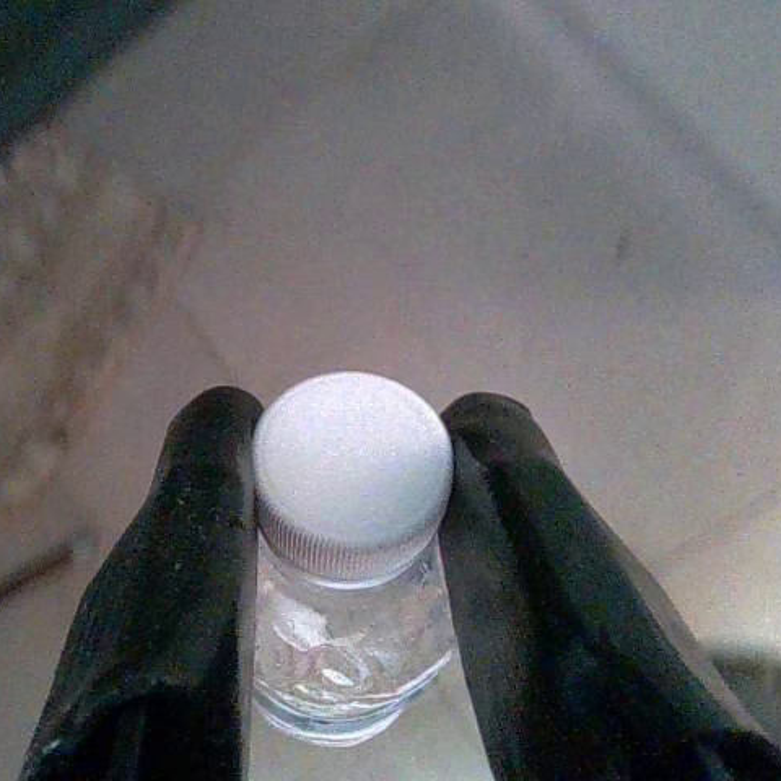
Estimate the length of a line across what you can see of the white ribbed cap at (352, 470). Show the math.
Actual span ≈ 2.8 cm
Opposite edges: (352, 373), (352, 581)
Apparent span = 581 − 373 = 208 px
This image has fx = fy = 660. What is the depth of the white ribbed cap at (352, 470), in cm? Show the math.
Depth = focal length × actual span ÷ apparent span = 660 × 2.8 ÷ 208 = 8.9 cm
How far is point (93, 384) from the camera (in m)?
0.750
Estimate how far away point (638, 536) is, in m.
0.603
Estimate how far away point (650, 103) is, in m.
0.594
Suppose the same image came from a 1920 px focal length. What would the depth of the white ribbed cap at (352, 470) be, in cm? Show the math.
Depth = focal length × actual span ÷ apparent span = 1920 × 2.8 ÷ 208 = 25.8 cm
